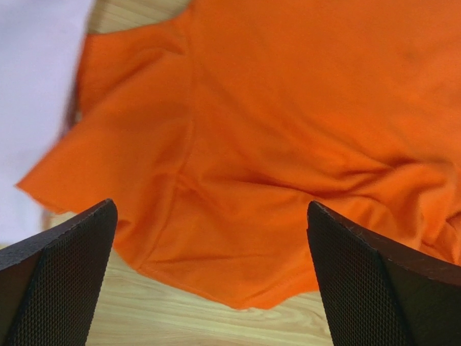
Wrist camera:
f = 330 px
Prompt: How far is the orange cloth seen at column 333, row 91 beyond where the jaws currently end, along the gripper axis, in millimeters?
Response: 168 mm

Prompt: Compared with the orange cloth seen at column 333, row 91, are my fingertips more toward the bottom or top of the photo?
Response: bottom

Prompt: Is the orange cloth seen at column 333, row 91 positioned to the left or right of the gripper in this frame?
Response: right

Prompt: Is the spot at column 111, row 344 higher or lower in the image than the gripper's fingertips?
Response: lower

